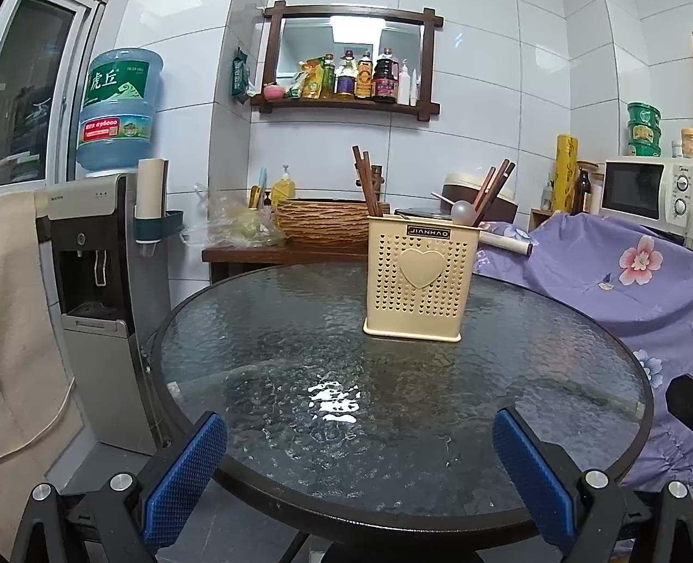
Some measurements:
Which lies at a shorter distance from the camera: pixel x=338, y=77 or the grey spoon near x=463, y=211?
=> grey spoon near x=463, y=211
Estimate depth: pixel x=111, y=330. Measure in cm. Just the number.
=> 80.0
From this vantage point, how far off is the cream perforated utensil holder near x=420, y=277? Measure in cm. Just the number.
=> 41.1
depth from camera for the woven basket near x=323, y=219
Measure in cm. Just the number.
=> 98.0
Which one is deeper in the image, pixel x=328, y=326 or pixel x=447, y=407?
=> pixel x=328, y=326
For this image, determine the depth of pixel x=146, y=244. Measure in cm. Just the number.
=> 81.4
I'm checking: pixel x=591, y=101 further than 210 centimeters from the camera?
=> No
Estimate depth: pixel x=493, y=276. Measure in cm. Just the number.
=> 93.1
